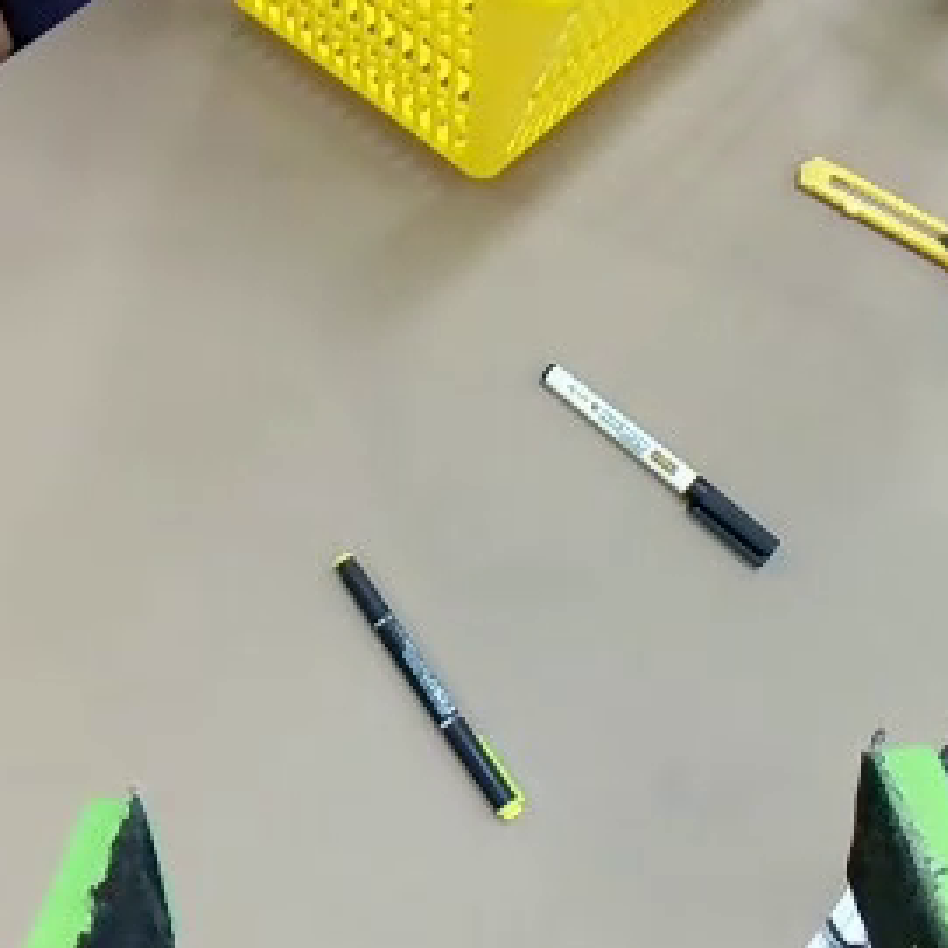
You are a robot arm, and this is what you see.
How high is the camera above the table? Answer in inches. 20.8 in.
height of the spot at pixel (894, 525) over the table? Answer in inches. 0.0 in.
